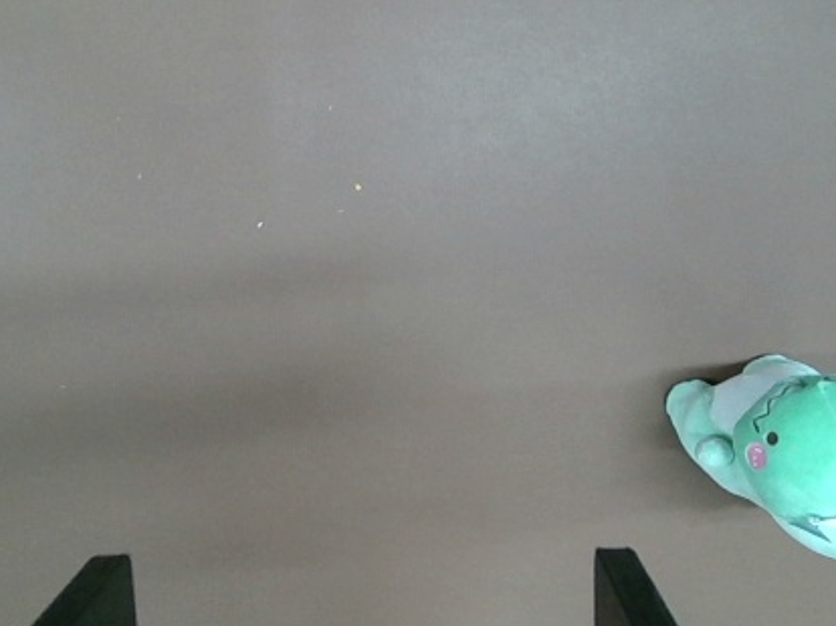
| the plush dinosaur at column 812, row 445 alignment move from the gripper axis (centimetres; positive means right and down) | (24, 7) |
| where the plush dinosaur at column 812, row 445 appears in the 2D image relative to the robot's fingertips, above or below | above |
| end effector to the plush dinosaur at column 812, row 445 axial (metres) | 0.28 |
